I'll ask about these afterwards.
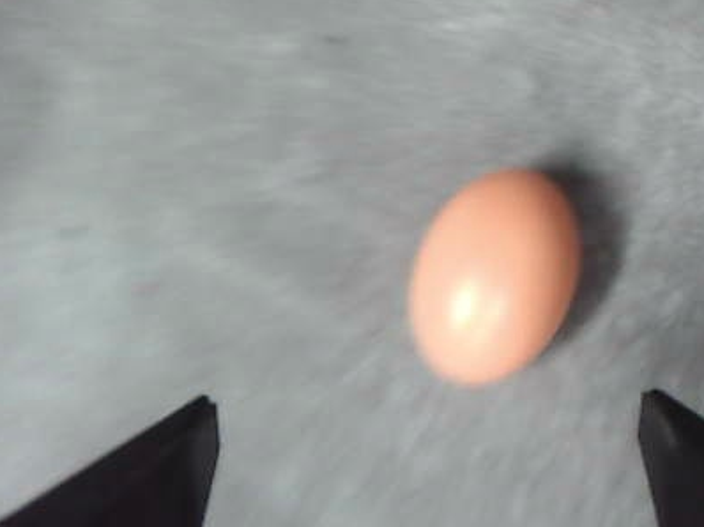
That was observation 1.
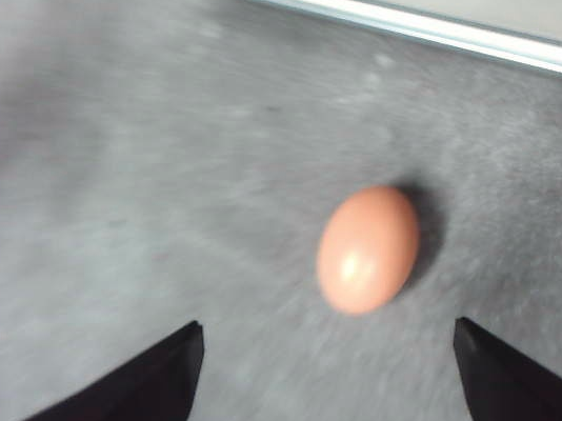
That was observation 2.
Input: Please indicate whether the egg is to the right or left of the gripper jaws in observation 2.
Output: right
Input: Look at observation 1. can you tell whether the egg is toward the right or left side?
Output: right
